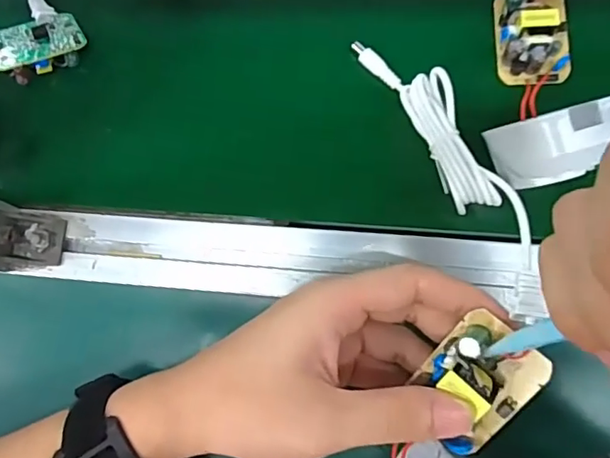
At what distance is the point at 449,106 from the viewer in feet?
0.96

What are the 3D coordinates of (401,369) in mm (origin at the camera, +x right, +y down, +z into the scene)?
(45, 67, 276)

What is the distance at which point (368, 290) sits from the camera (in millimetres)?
239

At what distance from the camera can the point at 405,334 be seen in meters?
0.27

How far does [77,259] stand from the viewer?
31.1 centimetres

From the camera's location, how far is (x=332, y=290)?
23.6cm

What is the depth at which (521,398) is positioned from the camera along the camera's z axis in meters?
0.24

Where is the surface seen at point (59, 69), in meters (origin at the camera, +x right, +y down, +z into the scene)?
(-0.166, -0.107, 0.332)

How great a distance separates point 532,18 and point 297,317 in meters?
0.22

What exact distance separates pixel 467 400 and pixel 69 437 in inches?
6.69

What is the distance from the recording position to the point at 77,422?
0.24 m

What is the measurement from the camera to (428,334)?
10.52 inches

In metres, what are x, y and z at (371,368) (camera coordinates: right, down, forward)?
(0.031, 0.068, 0.278)

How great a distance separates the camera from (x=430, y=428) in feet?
0.75

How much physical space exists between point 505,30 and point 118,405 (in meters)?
0.30

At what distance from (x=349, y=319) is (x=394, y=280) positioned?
0.03 m
